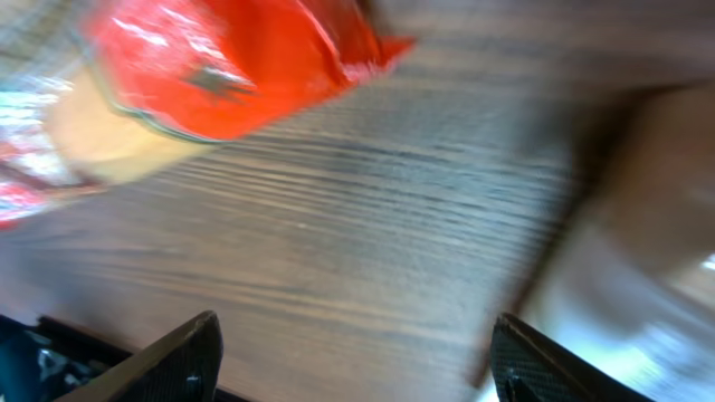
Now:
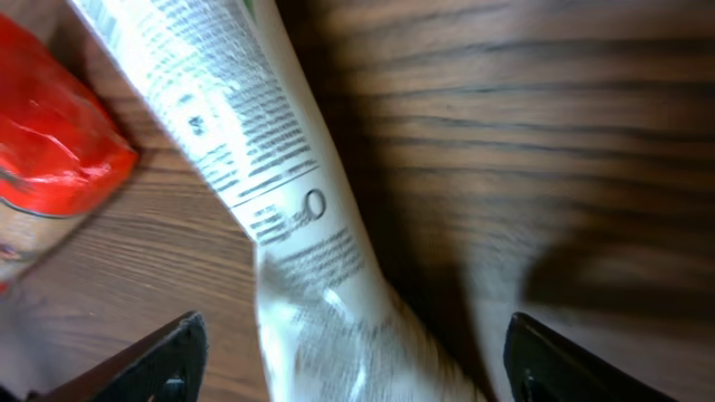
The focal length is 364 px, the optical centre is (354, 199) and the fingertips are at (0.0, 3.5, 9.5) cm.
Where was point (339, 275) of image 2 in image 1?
out of view
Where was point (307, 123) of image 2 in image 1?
out of view
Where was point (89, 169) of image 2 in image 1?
[347, 68]
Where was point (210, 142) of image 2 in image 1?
out of view
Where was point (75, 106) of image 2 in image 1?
out of view
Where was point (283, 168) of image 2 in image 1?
out of view
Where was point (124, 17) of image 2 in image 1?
out of view
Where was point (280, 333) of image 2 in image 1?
out of view
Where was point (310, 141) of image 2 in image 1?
out of view
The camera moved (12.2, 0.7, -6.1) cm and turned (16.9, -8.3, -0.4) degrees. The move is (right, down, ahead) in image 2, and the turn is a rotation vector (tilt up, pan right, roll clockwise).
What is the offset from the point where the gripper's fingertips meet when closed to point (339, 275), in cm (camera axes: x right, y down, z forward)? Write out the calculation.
Same point in image 1: out of view, so can't triangulate
Estimated depth ≈ 9.2 cm
Right of the camera = (x − centre x) × depth ÷ focal length = (339 − 354) × 9.2 ÷ 364 = -0.4 cm
Down from the camera = (y − centre y) × depth ÷ focal length = (275 − 199) × 9.2 ÷ 364 = 1.9 cm
From the fingertips = (right, down, depth) − fingertips = (-0.4, 1.9, 9.2) − (0.0, 3.5, 9.5) = (-0.4, -1.6, -0.3) cm
Is that point where the fingertips would close? maybe
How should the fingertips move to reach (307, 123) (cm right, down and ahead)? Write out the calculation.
Same point in image 1: out of view, so can't triangulate
Estimated depth ≈ 8.9 cm
Right of the camera = (x − centre x) × depth ÷ focal length = (307 − 354) × 8.9 ÷ 364 = -1.1 cm
Down from the camera = (y − centre y) × depth ÷ focal length = (123 − 199) × 8.9 ÷ 364 = -1.9 cm
From the fingertips = (right, down, depth) − fingertips = (-1.1, -1.9, 8.9) − (0.0, 3.5, 9.5) = (-1.1, -5.4, -0.6) cm
Is that point where the fingertips would close? no
